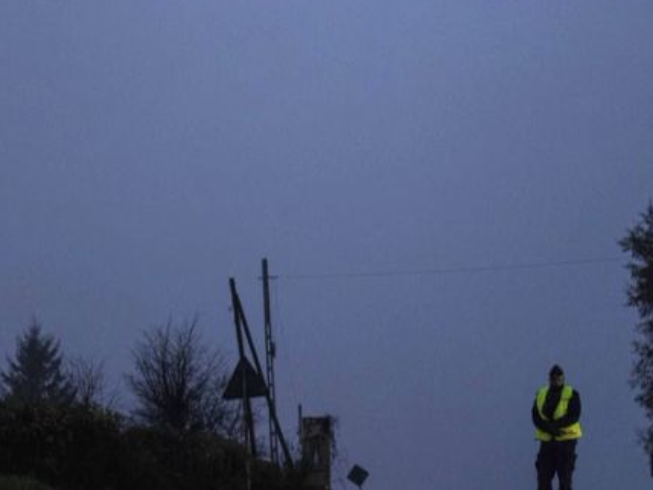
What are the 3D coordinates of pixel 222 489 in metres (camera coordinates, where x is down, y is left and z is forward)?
(4.68, 1.99, 37.09)

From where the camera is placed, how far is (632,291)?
54.7 metres

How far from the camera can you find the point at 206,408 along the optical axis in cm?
5645

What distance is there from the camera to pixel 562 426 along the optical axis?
870 inches

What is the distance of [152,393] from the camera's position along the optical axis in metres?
53.7

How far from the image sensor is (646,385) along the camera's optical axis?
55.4 metres

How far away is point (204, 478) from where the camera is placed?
3732cm

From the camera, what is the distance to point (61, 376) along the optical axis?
75.7 meters

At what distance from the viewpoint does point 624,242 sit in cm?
5596

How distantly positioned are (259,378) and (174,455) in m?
5.47

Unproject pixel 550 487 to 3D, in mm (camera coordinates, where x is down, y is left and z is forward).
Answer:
(2792, -2575, 22333)

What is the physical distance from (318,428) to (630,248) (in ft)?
40.1

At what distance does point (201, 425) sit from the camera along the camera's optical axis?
51.9 metres

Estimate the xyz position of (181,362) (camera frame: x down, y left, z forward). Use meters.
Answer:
(3.36, 4.12, 54.95)
